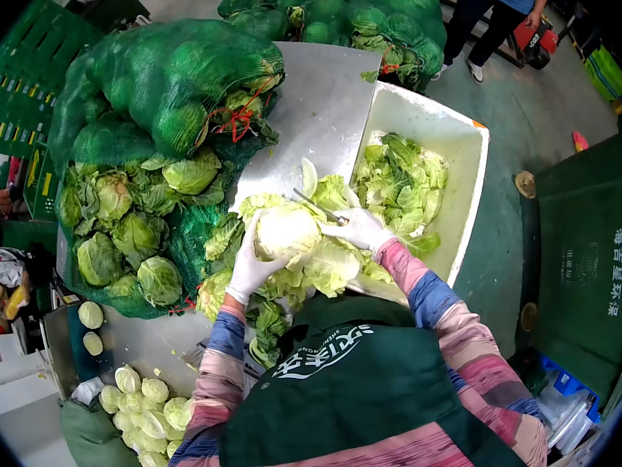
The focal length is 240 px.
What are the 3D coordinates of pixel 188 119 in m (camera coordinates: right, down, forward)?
(-0.242, -0.229, 0.389)

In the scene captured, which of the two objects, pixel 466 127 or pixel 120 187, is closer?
pixel 120 187

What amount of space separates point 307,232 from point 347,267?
154 millimetres

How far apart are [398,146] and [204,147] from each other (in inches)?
31.16

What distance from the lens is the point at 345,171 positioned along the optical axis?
567 mm

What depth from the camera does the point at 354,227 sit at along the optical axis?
0.435m

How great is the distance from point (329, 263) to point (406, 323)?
0.226 m

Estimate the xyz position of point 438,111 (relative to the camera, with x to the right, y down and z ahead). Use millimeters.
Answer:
(430, -411, 642)

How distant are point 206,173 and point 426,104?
0.709 metres

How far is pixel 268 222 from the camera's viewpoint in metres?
0.443

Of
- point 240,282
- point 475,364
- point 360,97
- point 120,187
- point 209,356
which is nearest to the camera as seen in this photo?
point 475,364

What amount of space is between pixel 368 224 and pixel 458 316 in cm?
22.8

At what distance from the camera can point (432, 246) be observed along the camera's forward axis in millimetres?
778

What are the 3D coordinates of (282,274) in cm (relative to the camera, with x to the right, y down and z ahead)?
(-6.1, 8.7, 50.5)

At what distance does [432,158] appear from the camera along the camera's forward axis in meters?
0.947

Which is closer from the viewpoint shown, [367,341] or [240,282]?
[367,341]

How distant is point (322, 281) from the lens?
21.33 inches

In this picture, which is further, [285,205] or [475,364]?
[285,205]

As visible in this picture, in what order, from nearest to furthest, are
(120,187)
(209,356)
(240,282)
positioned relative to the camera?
(209,356) < (240,282) < (120,187)

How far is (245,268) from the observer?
41.6cm

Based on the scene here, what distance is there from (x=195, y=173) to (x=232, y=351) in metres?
0.401

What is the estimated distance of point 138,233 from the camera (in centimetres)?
51.7

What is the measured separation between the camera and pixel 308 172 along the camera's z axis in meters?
0.541
